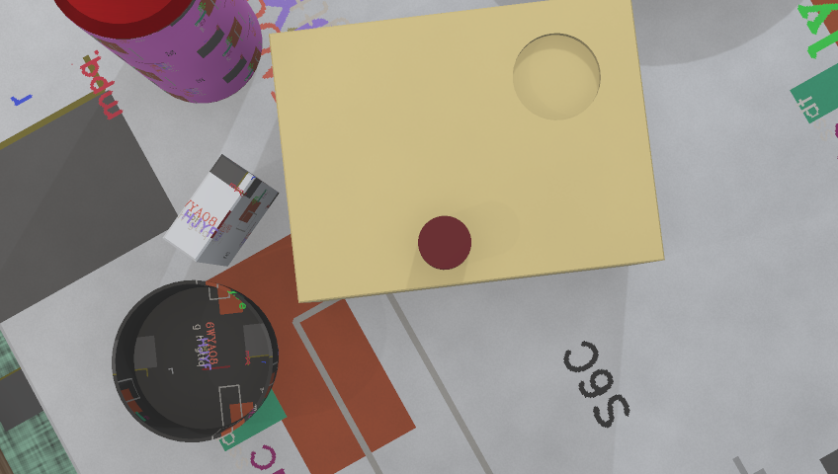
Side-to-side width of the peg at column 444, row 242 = 1.9 centimetres
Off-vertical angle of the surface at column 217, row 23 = 0 deg
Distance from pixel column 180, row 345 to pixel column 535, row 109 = 18.5 centimetres
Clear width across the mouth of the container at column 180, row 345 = 6.3 centimetres
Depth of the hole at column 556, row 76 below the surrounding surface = 0.3 centimetres
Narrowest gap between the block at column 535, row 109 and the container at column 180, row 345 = 2.2 centimetres
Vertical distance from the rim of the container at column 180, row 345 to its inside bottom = 2.4 centimetres
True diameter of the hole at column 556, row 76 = 3.2 centimetres
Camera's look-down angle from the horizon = 87 deg
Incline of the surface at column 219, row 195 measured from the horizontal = 0 deg
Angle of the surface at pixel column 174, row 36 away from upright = 0 deg
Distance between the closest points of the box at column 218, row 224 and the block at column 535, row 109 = 1.2 centimetres
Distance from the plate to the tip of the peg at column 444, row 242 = 0.9 centimetres
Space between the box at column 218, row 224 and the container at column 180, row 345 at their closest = 0.7 centimetres
